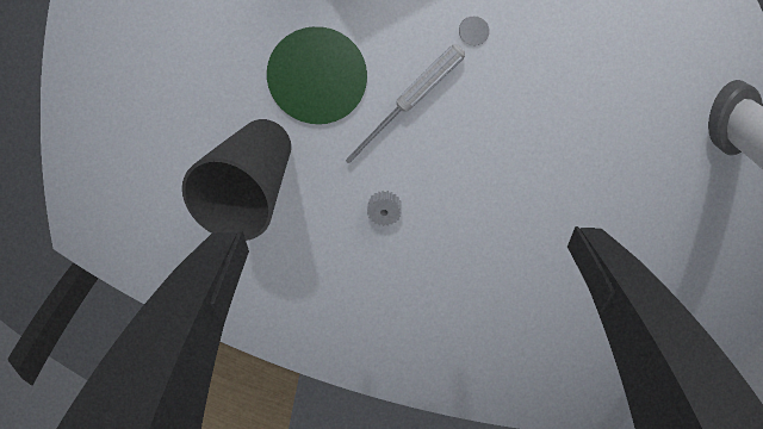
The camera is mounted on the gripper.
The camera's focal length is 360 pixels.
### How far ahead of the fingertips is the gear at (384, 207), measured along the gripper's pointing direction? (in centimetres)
I'd say 21.2 cm.

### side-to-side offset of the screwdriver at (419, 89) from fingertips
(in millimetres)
It comes to 23 mm right.

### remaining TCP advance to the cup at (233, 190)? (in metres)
0.186 m in the pointing direction.

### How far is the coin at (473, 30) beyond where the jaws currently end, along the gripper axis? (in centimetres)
About 22.4 cm, forward only.

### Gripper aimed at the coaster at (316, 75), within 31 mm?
No

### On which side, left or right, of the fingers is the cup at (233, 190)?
The cup at (233, 190)? left.

